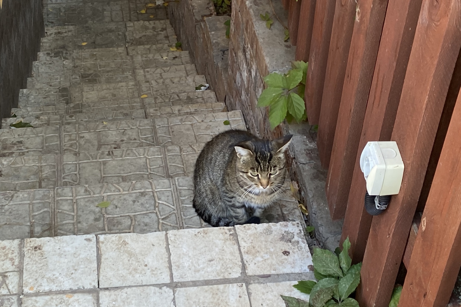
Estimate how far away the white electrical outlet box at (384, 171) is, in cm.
197.7
